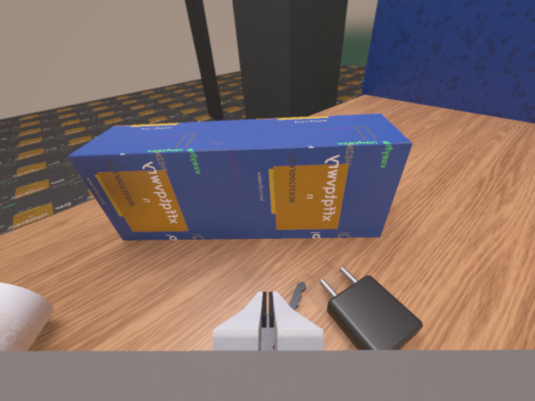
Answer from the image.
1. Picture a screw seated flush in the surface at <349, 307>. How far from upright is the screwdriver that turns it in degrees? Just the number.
0
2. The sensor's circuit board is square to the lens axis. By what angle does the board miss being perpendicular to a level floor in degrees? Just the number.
38
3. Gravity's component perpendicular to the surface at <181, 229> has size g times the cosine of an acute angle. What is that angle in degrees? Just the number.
90
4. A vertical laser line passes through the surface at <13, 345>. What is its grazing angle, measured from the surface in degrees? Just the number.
0
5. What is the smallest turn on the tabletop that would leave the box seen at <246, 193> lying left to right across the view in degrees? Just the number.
2
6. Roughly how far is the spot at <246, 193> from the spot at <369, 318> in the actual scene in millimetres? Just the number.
114
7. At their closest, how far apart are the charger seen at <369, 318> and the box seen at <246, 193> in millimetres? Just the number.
35
